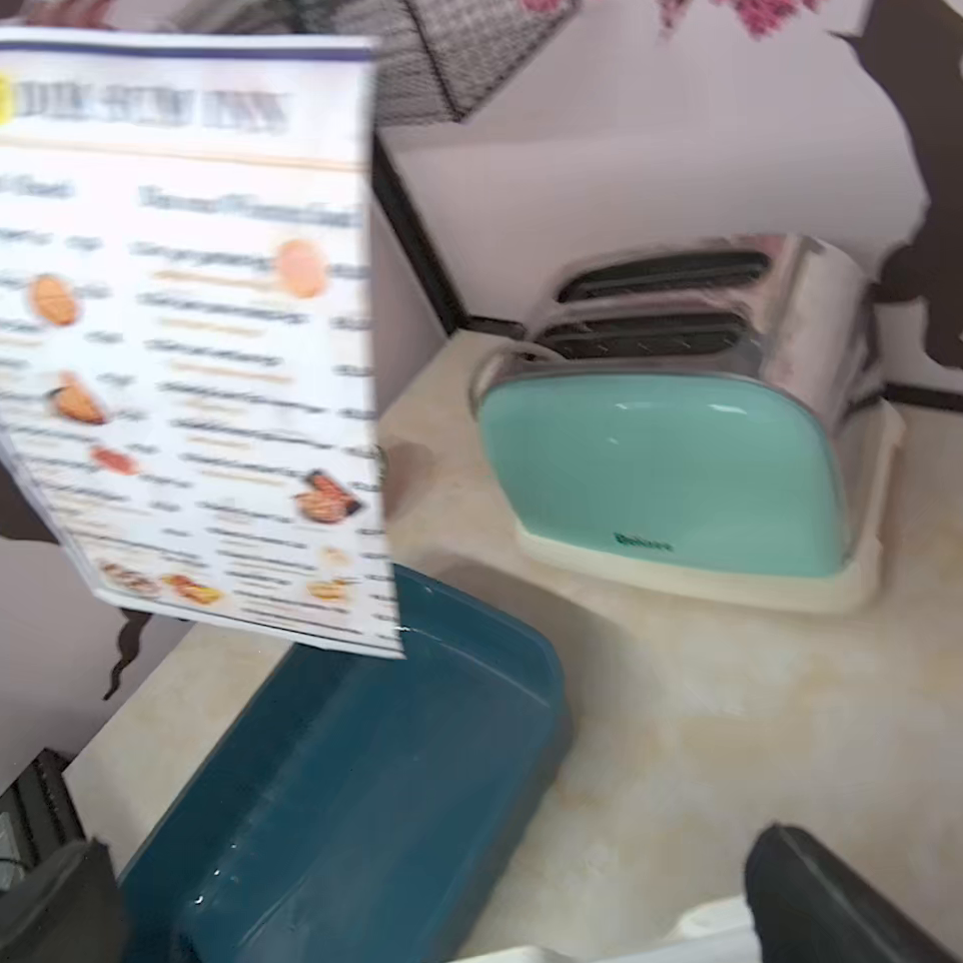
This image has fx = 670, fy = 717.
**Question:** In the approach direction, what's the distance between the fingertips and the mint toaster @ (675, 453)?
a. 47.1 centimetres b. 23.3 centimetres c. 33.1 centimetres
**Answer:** c.

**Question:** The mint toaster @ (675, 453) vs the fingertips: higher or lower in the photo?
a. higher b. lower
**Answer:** a.

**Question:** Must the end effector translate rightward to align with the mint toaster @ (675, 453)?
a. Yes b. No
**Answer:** a.

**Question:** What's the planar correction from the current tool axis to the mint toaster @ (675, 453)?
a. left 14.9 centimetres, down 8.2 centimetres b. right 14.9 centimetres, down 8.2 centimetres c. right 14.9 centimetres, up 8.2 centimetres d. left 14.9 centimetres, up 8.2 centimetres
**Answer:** b.

